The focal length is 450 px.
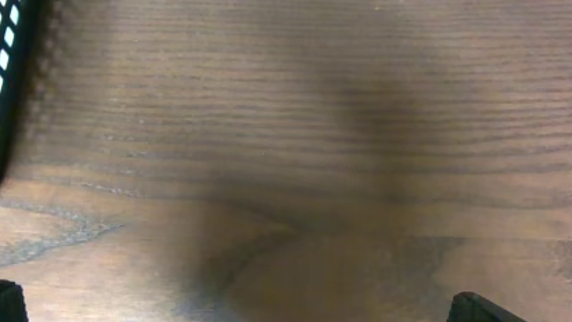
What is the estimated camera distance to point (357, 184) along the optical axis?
221 mm

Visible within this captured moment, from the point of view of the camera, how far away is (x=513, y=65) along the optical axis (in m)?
0.252

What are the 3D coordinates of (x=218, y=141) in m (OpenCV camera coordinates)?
(-0.033, -0.010, 0.219)

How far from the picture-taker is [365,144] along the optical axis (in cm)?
22.8

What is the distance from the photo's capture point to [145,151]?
213 millimetres

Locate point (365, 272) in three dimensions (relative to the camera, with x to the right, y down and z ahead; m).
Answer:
(0.035, 0.051, 0.208)

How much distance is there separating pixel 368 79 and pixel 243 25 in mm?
72

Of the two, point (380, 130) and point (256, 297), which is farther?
point (380, 130)

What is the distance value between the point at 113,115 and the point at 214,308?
10.6cm

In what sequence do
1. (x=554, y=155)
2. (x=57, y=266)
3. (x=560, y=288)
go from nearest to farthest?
1. (x=57, y=266)
2. (x=560, y=288)
3. (x=554, y=155)

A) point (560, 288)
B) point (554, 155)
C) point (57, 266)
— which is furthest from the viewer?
point (554, 155)

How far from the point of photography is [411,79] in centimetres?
24.3

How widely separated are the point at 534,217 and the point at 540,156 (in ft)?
0.105

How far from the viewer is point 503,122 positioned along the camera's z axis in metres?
0.241

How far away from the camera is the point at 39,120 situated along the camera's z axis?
0.692 ft

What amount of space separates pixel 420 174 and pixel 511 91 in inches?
2.76

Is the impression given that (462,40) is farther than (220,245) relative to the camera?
Yes

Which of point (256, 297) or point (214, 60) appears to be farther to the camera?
point (214, 60)

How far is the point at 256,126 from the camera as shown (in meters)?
0.224

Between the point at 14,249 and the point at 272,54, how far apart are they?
0.520 ft

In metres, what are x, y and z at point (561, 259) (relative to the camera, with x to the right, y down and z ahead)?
(0.126, 0.045, 0.222)

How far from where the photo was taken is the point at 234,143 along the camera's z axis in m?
0.220

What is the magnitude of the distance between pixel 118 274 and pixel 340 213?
10.6 cm
